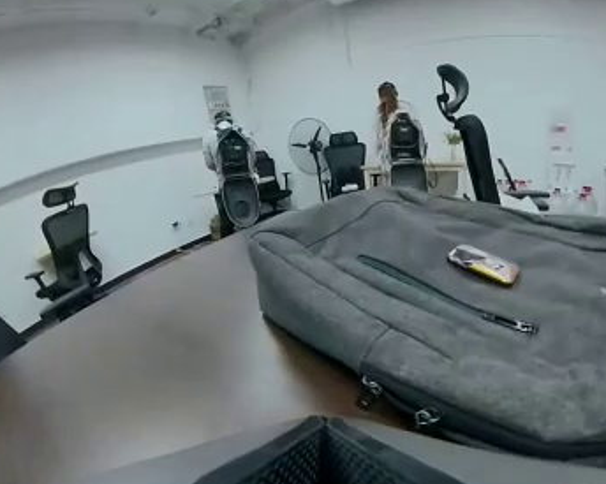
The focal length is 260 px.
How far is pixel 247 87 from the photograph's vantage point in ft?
13.567

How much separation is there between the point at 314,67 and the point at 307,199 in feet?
6.329

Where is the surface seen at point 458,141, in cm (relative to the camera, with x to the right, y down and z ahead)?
(149.4, -103.2, 234.8)

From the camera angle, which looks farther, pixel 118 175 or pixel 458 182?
pixel 118 175

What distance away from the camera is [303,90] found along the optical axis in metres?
3.670

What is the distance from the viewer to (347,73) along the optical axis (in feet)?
10.750

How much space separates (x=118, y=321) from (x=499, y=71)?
3.746 metres

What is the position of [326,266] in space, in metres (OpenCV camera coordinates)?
(0.021, 0.022, 0.234)

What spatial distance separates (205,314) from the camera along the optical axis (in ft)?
1.021

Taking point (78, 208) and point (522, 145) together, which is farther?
point (522, 145)

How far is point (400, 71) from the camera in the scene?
2.940 metres

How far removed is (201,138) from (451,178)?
323.0 cm

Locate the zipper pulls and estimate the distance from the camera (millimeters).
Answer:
(372, 386), 139 millimeters

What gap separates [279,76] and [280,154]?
46.12 inches

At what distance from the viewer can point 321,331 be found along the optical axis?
0.186 meters

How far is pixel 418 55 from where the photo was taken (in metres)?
2.767

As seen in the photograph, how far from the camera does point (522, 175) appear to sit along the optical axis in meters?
2.475

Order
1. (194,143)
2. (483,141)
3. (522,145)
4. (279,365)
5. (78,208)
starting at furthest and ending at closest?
(194,143)
(522,145)
(78,208)
(483,141)
(279,365)
